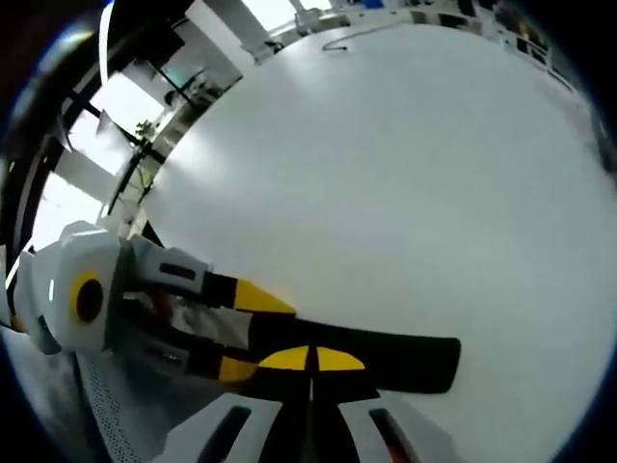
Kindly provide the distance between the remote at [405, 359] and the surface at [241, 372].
11.1 cm
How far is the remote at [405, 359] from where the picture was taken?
10.4 cm
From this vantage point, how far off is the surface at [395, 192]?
15.4 cm
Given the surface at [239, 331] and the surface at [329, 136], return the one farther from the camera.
The surface at [329, 136]
